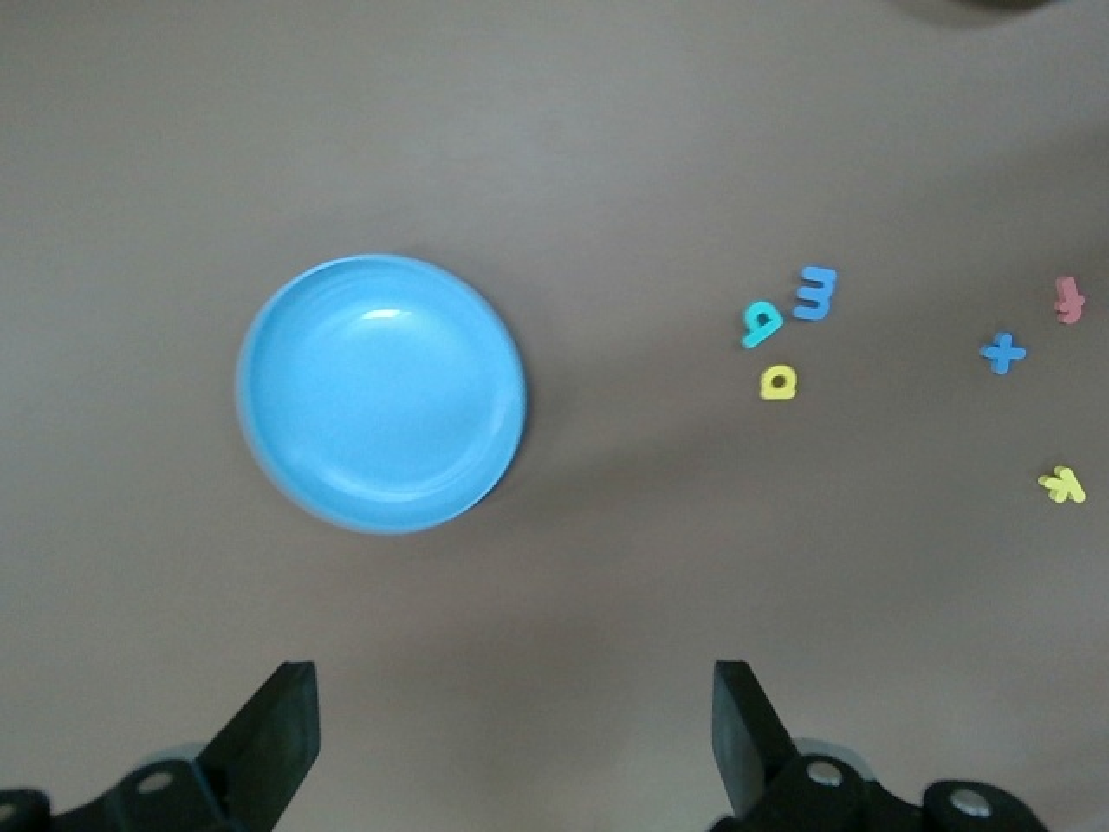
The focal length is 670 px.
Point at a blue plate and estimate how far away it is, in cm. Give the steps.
Location: (383, 394)
Opposite edges: (238, 393), (524, 393)
Size in pixels = 524 - 238 = 286 px
Physical size ≈ 19.8 cm
Depth = focal length * physical size / size in pixels = 670 * 19.8 / 286 = 46.4 cm
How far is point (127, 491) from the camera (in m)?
0.503
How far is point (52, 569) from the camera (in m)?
0.518
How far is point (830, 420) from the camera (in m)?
0.501
